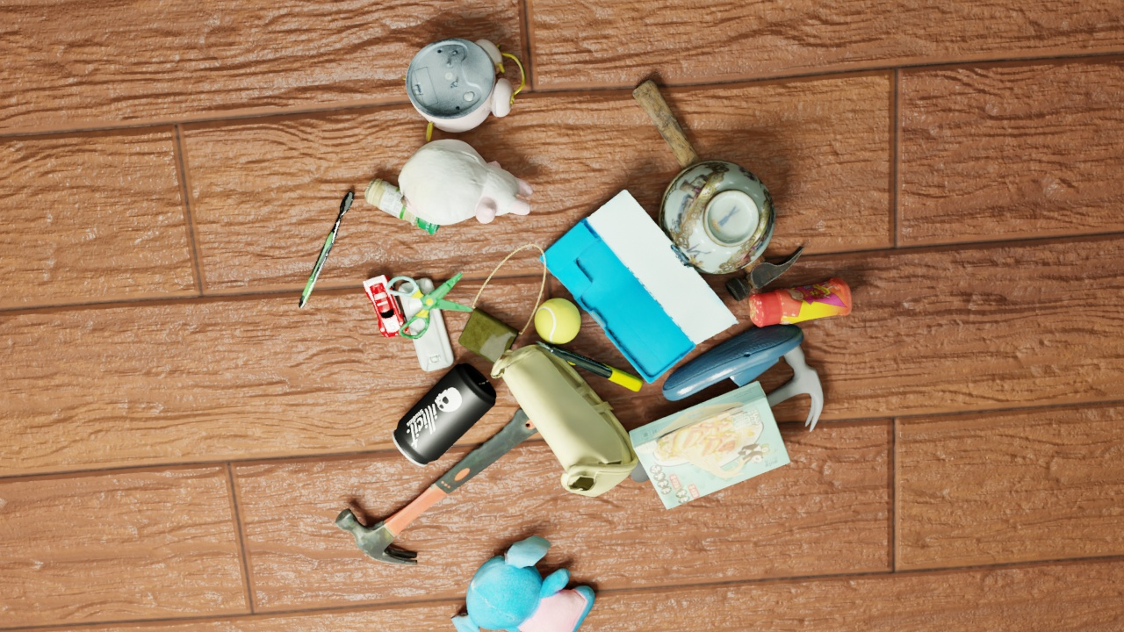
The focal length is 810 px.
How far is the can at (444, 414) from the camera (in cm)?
115.7
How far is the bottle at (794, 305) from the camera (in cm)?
113.0
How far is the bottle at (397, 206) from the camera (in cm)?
112.3
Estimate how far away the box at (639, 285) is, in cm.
113.1
